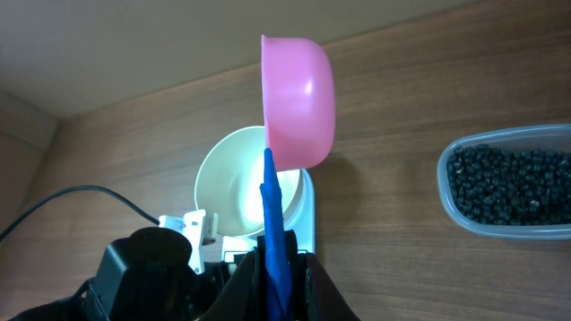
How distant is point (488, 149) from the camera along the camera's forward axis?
0.341 metres

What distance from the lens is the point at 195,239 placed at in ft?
1.147

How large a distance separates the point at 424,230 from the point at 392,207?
5.1cm

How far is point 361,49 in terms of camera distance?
554 mm

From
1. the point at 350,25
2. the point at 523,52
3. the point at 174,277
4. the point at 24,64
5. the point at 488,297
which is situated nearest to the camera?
the point at 174,277

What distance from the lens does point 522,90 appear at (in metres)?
0.413

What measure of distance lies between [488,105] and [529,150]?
105 millimetres

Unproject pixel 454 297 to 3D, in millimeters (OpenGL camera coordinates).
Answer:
(201, -163, -347)

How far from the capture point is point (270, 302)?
76mm

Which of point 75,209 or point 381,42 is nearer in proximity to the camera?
point 381,42

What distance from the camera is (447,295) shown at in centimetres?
35.0

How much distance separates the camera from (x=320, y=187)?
0.471 m

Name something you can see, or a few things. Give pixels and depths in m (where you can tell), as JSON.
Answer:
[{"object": "beans", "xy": [509, 182], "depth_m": 0.330}, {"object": "clear tub", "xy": [446, 169]}, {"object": "pink scoop", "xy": [298, 99]}]

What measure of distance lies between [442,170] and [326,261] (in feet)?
0.652

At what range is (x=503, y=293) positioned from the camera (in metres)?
0.331

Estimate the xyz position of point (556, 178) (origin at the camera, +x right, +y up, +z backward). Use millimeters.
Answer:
(307, -21, -330)

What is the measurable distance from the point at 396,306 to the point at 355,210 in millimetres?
134

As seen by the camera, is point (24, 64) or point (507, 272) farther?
point (24, 64)
